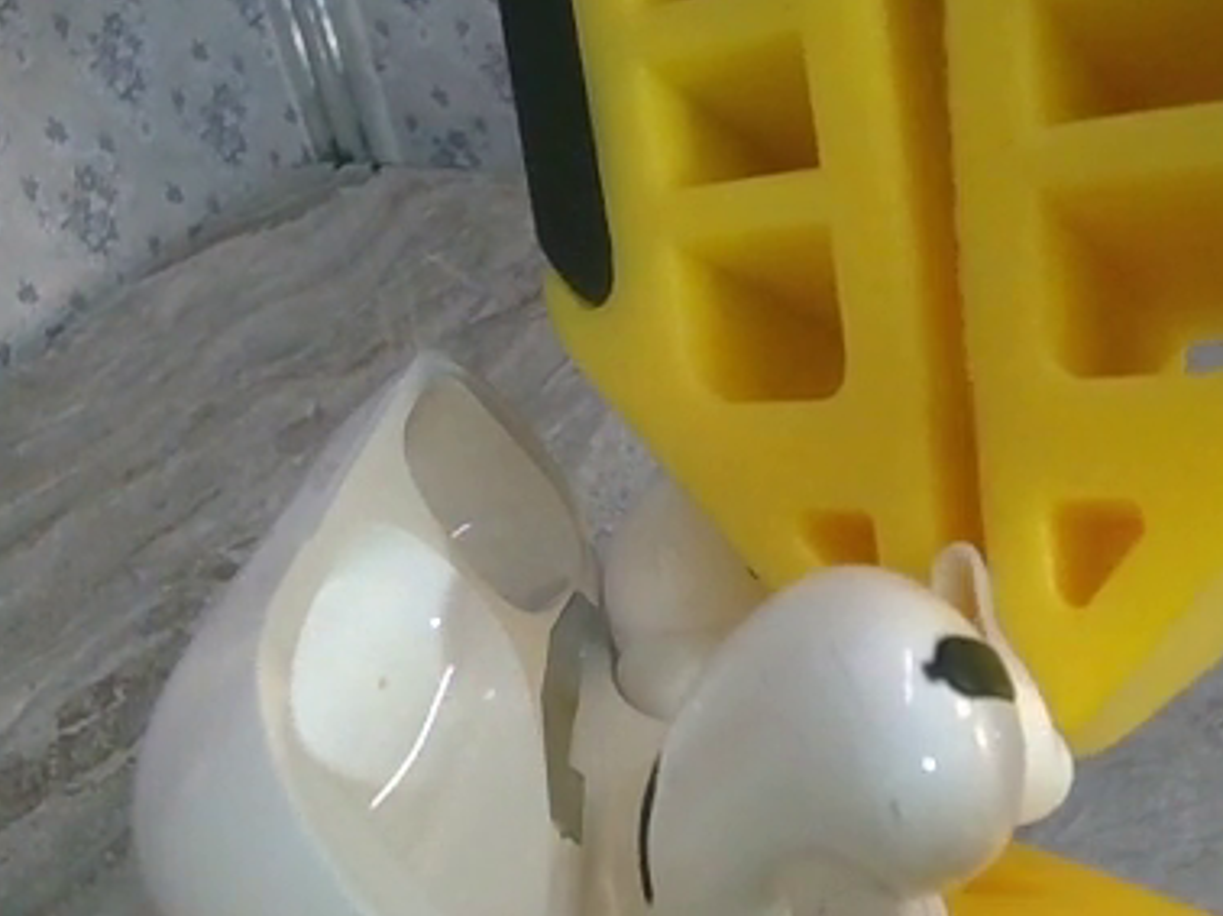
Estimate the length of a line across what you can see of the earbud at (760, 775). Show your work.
True size ≈ 1.3 cm
Endpoints: (683, 703), (889, 895)
Size in pixels = sqrt((889 - 683)^2 + (895 - 703)^2) = 282 px
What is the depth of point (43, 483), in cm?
53.3
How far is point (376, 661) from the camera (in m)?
0.062
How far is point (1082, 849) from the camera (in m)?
0.337
